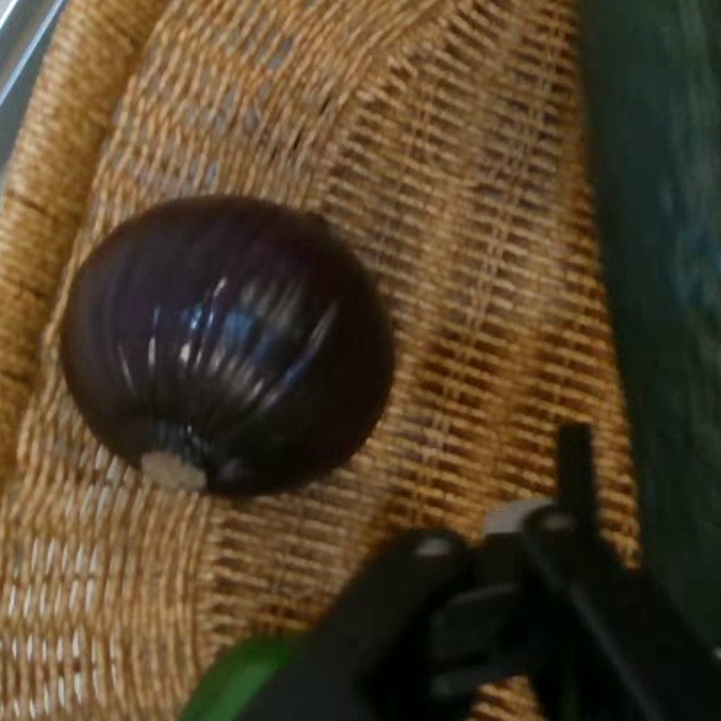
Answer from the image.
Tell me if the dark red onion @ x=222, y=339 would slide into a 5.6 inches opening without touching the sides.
Yes
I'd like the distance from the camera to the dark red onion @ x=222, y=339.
9.6 inches from the camera.
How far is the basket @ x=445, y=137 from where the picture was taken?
About 12.4 inches.
